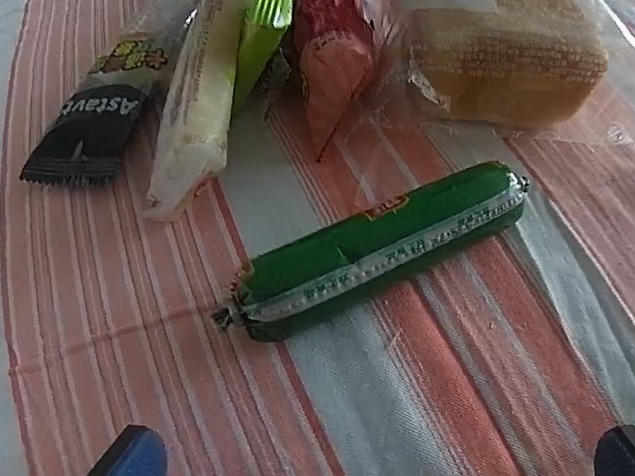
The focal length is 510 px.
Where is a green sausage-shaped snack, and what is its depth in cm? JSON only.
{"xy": [380, 249], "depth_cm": 13.3}
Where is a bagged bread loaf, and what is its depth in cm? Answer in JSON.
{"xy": [503, 51], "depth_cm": 15.8}
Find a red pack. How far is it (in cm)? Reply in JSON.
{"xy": [332, 53], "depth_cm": 15.4}
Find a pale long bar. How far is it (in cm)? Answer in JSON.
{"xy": [198, 100], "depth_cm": 13.7}
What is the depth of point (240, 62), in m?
0.15
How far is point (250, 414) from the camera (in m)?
0.13
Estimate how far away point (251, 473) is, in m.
0.12
